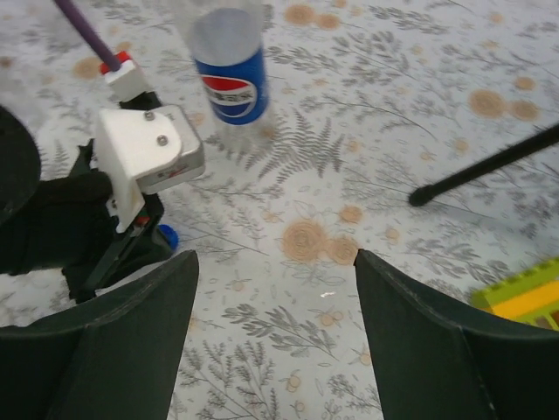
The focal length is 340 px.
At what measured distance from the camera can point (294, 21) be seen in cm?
45.2

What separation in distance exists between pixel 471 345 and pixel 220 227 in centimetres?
30.8

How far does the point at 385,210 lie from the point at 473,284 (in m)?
0.106

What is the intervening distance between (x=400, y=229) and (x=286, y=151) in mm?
147

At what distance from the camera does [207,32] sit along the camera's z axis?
0.772ft

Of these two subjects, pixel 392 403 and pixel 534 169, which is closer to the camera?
pixel 392 403

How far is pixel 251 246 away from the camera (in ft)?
1.132

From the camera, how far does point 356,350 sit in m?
0.304

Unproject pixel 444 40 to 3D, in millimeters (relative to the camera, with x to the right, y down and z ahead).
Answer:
(205, -216, 424)

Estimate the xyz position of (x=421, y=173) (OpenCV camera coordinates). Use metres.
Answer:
(0.150, -0.042, 0.361)

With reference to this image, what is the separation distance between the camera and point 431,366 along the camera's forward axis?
7.8 cm

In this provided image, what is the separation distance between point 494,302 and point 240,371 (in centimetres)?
22.4

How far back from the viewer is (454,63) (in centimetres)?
41.1

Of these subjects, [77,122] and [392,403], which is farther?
[77,122]

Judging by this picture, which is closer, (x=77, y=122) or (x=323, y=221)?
(x=323, y=221)

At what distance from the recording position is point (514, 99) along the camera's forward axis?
0.387 meters

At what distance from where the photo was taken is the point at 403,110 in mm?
391

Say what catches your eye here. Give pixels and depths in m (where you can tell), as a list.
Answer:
- cap (168,236)
- yellow-green block (522,297): 0.281 m
